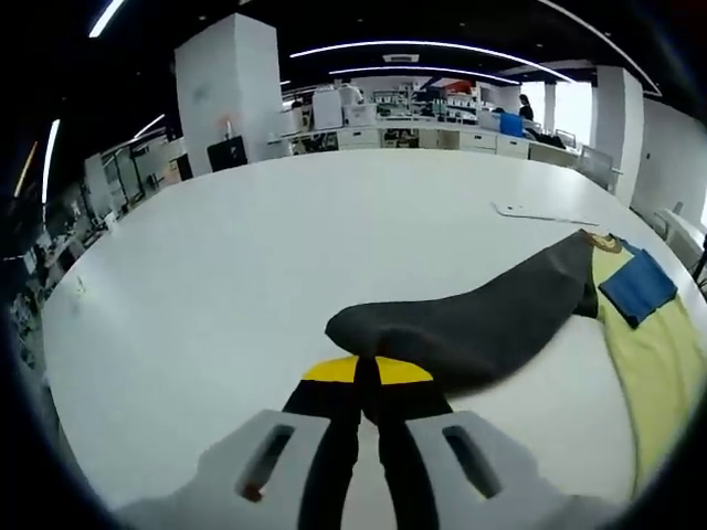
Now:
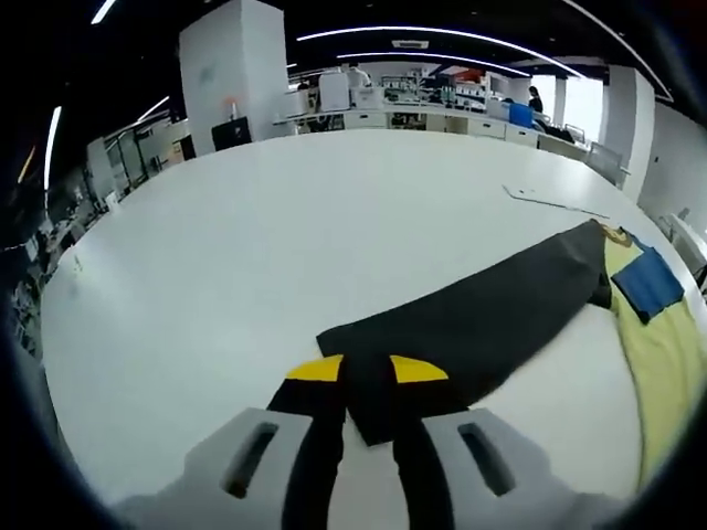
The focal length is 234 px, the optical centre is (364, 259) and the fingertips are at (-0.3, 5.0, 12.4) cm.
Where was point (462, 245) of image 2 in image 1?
[451, 266]
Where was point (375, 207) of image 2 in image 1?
[369, 231]
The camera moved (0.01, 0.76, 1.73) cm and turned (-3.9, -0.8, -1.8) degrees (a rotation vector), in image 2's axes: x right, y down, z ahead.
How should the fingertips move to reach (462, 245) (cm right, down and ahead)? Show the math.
Match in image 1: (451, 266)
Lens distortion: small
With the camera's turn undone = (451, 266) rotated by (3.9, 0.8, 1.8) degrees = (455, 253)
Parallax in y = 253 - 245 = 8 px, too small to triangulate
Depth by eye ≈ 23.7 cm
Right of the camera ≈ 10.6 cm
Down from the camera ≈ -1.5 cm
Offset = (right, down, depth) - fingertips = (10.6, -1.5, 23.7) - (-0.3, 5.0, 12.4) = (10.9, -6.5, 11.3) cm
Between the fingers? no
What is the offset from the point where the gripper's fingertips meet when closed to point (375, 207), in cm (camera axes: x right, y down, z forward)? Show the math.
Match in image 1: (369, 231)
Lens distortion: small
With the camera's turn undone = (369, 231) rotated by (3.9, 0.8, 1.8) degrees = (373, 215)
Parallax in y = 215 - 207 = 8 px, too small to triangulate
Depth by eye ≈ 31.1 cm
Right of the camera ≈ 1.5 cm
Down from the camera ≈ -7.1 cm
Offset = (right, down, depth) - fingertips = (1.5, -7.1, 31.1) - (-0.3, 5.0, 12.4) = (1.8, -12.1, 18.7) cm
Between the fingers? no
